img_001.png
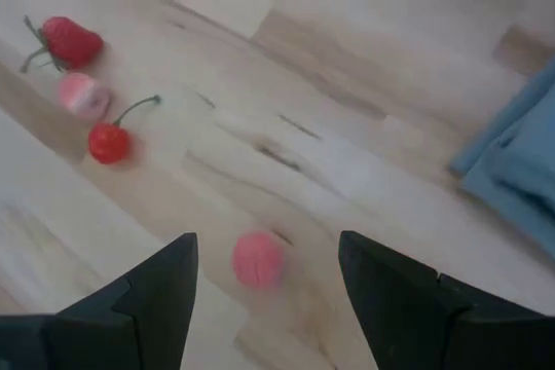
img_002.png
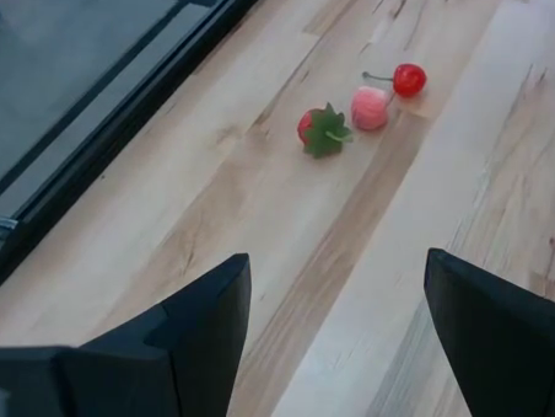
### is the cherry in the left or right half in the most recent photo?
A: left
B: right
B

